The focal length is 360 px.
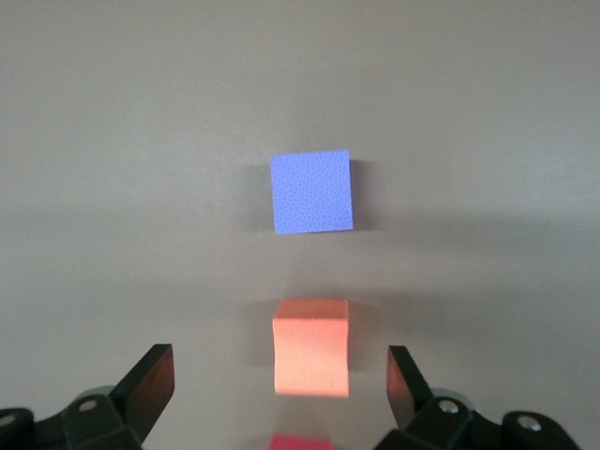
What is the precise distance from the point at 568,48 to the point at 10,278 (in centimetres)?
56.8

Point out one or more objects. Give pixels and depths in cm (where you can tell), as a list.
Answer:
- purple block (312, 191): 27.5 cm
- orange block (311, 348): 29.0 cm
- pinkish-red block (302, 442)

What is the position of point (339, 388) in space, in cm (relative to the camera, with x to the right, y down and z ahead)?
(2.9, 12.7, 28.9)

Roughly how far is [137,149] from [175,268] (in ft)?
0.396

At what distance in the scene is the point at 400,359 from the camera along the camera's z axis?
0.447ft

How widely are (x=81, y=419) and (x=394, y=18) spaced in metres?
0.348

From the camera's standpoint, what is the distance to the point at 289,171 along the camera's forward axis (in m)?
0.274

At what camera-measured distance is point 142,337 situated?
1.199ft

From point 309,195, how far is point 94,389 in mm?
293

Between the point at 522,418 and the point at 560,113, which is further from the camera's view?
the point at 560,113

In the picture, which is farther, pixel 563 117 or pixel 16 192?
pixel 16 192

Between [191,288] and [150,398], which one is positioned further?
[191,288]

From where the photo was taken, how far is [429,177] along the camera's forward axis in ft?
1.061

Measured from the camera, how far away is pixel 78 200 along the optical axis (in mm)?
358

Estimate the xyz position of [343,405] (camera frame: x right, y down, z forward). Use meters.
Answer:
(0.040, 0.172, 0.352)

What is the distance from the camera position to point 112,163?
0.351m

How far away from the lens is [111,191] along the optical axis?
0.354 m

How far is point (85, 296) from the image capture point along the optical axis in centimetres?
36.7
